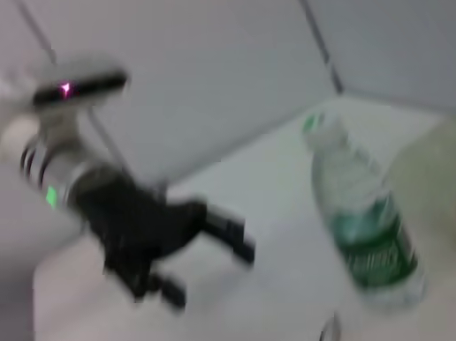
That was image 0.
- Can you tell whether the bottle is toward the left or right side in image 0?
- Right.
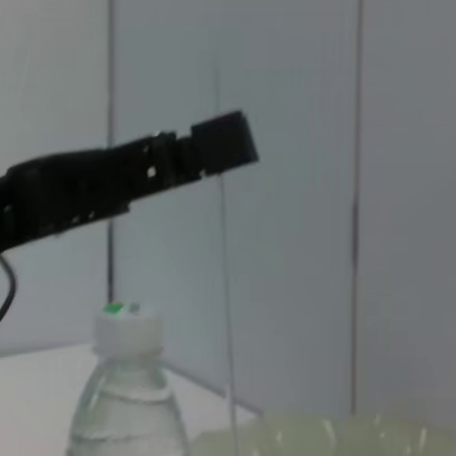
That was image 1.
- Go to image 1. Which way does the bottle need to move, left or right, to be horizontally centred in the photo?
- Right.
